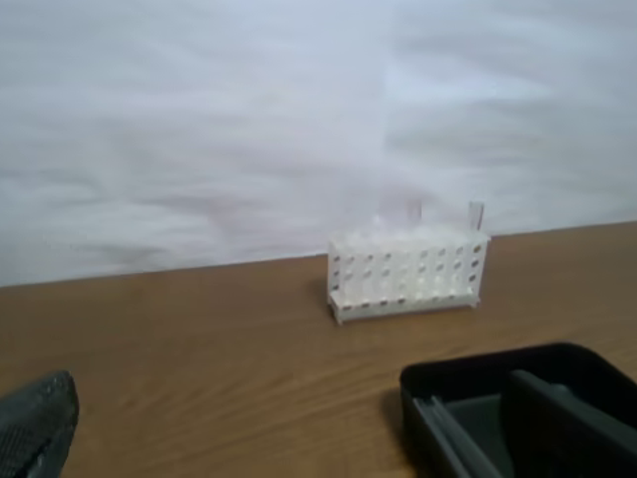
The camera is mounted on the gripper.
Q: Measure the gap from the fingertips to the rack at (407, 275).
A: Estimated at 42cm.
Q: How far forward of the tool tip is the tray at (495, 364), along the tool axis?
A: About 22cm along the axis.
Q: Quick one: is the tray leftward of the tool tip?
A: no
